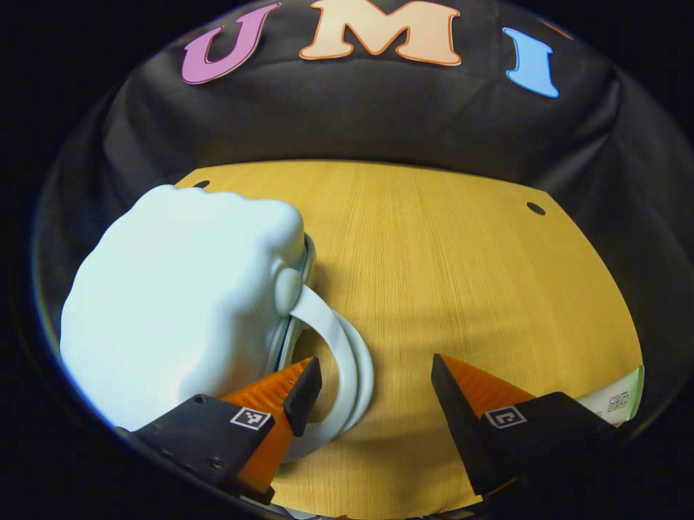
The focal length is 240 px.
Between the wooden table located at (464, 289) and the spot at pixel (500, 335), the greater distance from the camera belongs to the wooden table located at (464, 289).
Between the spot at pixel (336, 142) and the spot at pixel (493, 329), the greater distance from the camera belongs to the spot at pixel (336, 142).
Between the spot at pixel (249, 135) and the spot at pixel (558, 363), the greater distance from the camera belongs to the spot at pixel (249, 135).
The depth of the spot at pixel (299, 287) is 17.5 centimetres.
